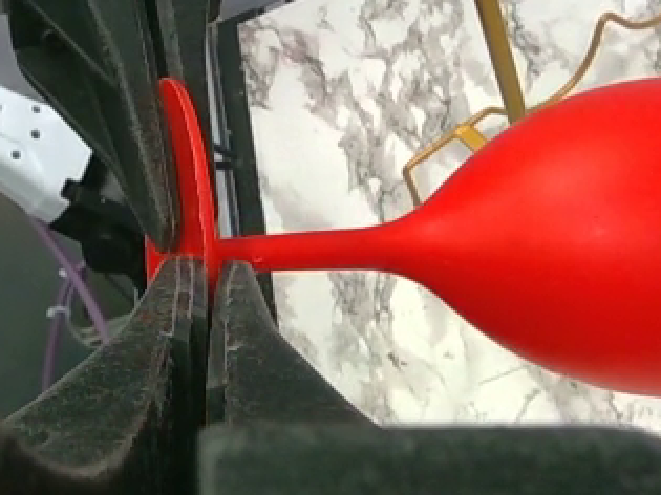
Question: Using depth, how far is pixel (380, 259) from pixel (448, 389) (centimeters)? Reply in plain English.
Answer: Looks like 35.7 cm.

Question: Give the depth of pixel (632, 481) relative to the camera. In centimeters, please. Reply in plain English.
Answer: Estimated at 3.4 cm.

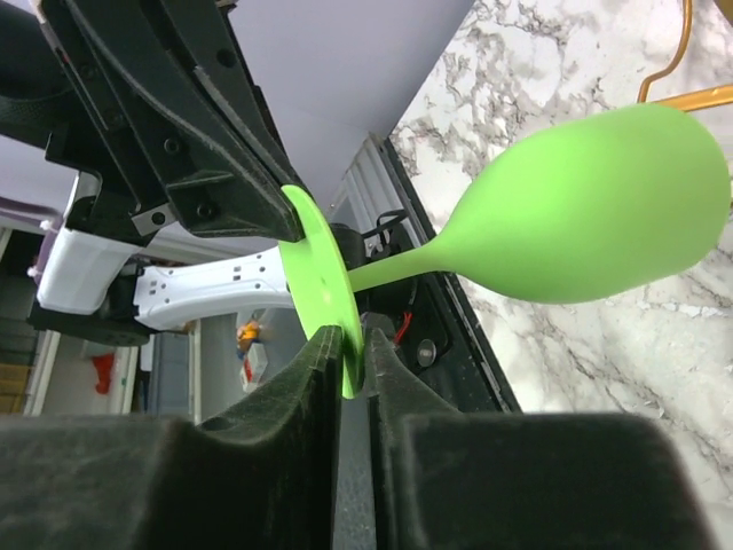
Question: Using depth, how far is pixel (284, 418) from pixel (277, 23) (centimeters)? Reply in plain English.
Answer: Looks like 60.2 cm.

Question: Give the depth of pixel (257, 359) relative to the camera. In centimeters, please. Reply in plain English.
Answer: Estimated at 89.3 cm.

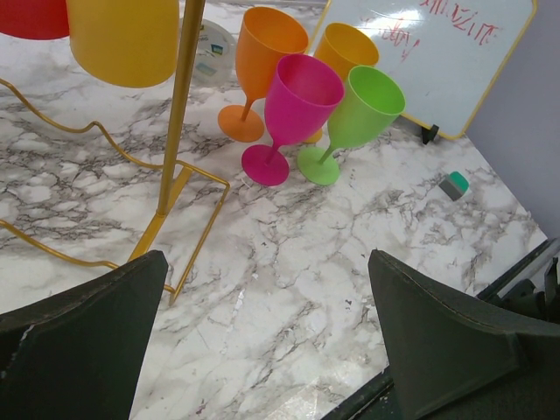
Question: Using depth, how far is pixel (343, 50) from pixel (342, 169) (centimeters)? Reply in plain English.
Answer: Looks like 18.3 cm.

Question: Give the depth of pixel (272, 294) relative to the camera. In centimeters, please. Reply in plain English.
Answer: Estimated at 42.7 cm.

